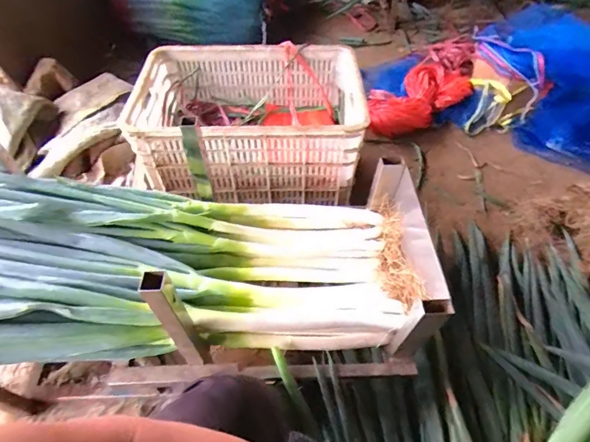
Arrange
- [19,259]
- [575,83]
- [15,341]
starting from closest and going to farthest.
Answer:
[15,341]
[19,259]
[575,83]

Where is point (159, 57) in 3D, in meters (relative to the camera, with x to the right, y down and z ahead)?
(-0.328, -0.396, 0.914)

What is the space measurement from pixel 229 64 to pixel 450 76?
74.3cm

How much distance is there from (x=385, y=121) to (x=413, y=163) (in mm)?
158

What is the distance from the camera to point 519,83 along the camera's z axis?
1058 millimetres

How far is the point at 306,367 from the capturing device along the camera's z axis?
1.929 ft

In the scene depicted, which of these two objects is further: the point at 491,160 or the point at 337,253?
the point at 491,160

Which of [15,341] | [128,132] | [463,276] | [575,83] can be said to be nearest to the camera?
[15,341]

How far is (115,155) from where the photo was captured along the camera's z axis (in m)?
1.035

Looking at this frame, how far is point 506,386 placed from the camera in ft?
2.240

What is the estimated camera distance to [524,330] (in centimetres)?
70.6

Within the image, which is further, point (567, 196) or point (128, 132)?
point (567, 196)

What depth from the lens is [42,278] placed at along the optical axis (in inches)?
21.38

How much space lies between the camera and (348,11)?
5.222ft

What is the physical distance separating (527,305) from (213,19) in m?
1.305

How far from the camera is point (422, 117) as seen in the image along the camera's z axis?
1156mm

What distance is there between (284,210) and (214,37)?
99.5 centimetres

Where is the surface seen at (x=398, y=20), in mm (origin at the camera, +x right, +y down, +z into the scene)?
(429, -827, 1558)

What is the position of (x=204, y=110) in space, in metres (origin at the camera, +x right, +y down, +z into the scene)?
(-0.248, -0.303, 1.033)

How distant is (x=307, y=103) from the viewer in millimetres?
1066

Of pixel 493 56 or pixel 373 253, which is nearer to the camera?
pixel 373 253

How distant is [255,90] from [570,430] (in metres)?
0.976

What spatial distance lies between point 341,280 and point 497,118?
83.2 centimetres
